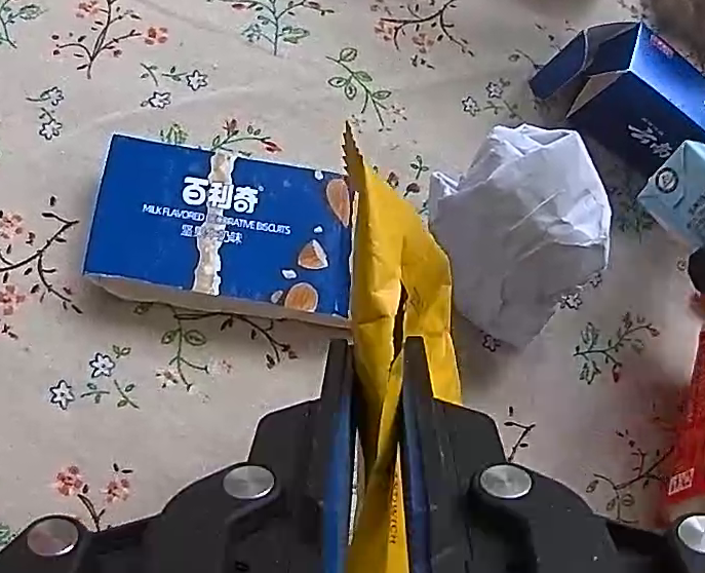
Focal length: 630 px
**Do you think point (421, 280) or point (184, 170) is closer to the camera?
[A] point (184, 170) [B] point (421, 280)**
B

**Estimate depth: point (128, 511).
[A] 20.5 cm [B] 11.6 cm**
A

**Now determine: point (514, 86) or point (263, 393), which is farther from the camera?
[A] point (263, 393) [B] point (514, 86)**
B

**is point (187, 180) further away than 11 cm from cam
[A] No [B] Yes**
B

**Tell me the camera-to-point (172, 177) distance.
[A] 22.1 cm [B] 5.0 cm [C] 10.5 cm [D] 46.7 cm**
A

